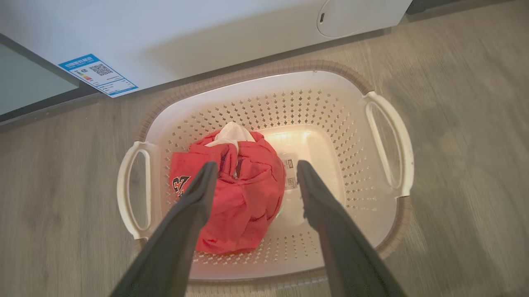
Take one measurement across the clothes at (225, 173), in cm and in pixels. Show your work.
True size ≈ 18.5 cm
Edges: (209, 133), (256, 247)
Size in pixels = √((256 - 209)² + (247 - 133)²) = 123 px
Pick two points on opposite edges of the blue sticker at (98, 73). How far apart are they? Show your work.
True size ≈ 11.2 cm
Edges: (73, 59), (129, 92)
Size in pixels = √((129 - 73)² + (92 - 59)²) = 65 px
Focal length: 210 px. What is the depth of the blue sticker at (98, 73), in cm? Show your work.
Distance = focal length × true size / size in pixels = 210 × 11.2 / 65 = 36.2 cm
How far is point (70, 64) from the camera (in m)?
0.319
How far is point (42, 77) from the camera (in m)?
0.333
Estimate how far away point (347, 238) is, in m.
0.063
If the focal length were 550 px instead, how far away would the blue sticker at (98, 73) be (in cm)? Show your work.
Distance = focal length × true size / size in pixels = 550 × 11.2 / 65 = 94.8 cm
